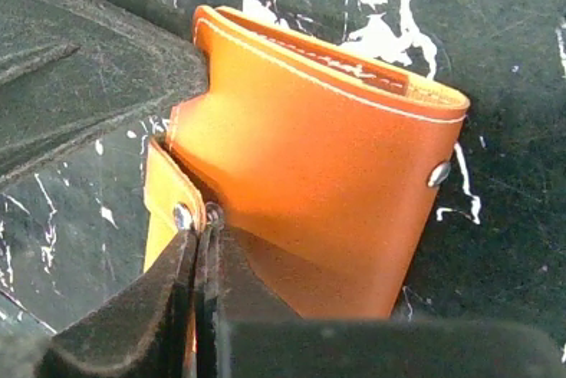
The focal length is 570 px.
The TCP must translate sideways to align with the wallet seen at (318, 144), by 1.1 inches right.
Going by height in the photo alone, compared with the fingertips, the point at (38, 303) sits lower.
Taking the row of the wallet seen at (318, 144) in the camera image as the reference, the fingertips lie below it.
